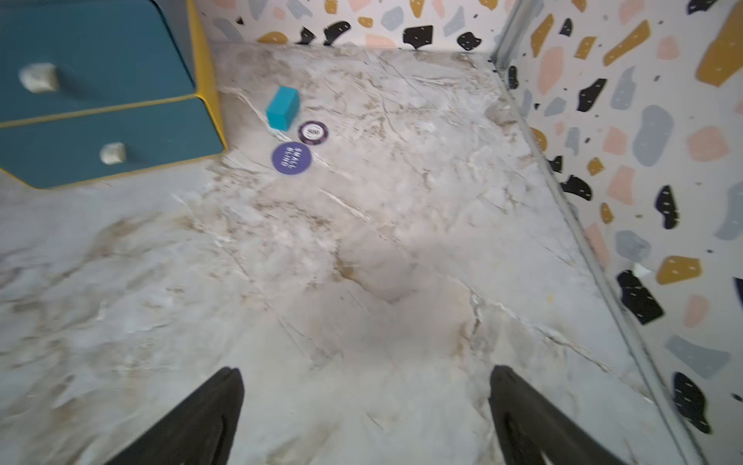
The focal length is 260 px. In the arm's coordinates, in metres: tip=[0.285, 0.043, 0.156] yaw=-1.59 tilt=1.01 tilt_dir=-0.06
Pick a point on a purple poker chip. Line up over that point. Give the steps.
Purple poker chip: at (292, 157)
Spot straight below the gripper: (356, 390)
Error right in the picture ≈ -0.085 m
Error up in the picture ≈ 0.231 m
Picture right, in the arm's axes = (cos(yaw), sin(yaw)) = (cos(-1.59), sin(-1.59)) = (-0.019, -1.000)
Picture up, in the arm's axes = (-sin(yaw), cos(yaw)) = (1.000, -0.019)
Move = error right × picture right + error up × picture up = -0.085 × (-0.019, -1.000) + 0.231 × (1.000, -0.019) = (0.233, 0.081) m
Goal = tip + move = (0.285, 0.043) + (0.233, 0.081) = (0.518, 0.124) m
Length of the move = √(0.233² + 0.081²) = 0.247 m
Lined up before moving (within 0.02 m)? 0.247 ≥ 0.02, so no
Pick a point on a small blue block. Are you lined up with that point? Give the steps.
Small blue block: at (282, 110)
Spot straight below the gripper: (356, 390)
Error right in the picture ≈ -0.101 m
Error up in the picture ≈ 0.282 m
Picture right, in the arm's axes = (cos(yaw), sin(yaw)) = (cos(-1.59), sin(-1.59)) = (-0.019, -1.000)
Picture up, in the arm's axes = (-sin(yaw), cos(yaw)) = (1.000, -0.019)
Move = error right × picture right + error up × picture up = -0.101 × (-0.019, -1.000) + 0.282 × (1.000, -0.019) = (0.284, 0.096) m
Goal = tip + move = (0.285, 0.043) + (0.284, 0.096) = (0.569, 0.139) m
Length of the move = √(0.284² + 0.096²) = 0.300 m
Lined up (within 0.02 m)? 0.300 ≥ 0.02, so no
